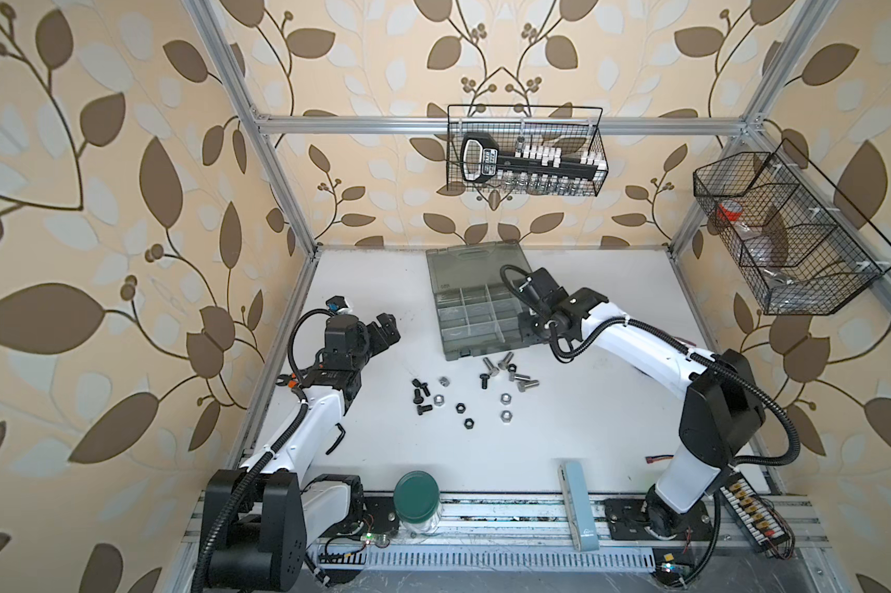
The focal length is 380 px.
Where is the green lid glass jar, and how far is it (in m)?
(416, 496), 0.686 m
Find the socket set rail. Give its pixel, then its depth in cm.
(525, 169), 85.8 cm
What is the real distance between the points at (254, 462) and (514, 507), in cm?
53.0
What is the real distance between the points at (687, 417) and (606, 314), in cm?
17.4
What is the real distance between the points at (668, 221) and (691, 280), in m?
0.200
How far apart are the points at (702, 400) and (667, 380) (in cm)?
5.9
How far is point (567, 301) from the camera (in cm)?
63.8
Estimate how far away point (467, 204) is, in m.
1.143
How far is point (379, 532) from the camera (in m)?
0.729
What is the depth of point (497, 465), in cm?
82.2
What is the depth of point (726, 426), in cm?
45.8
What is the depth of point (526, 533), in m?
0.745
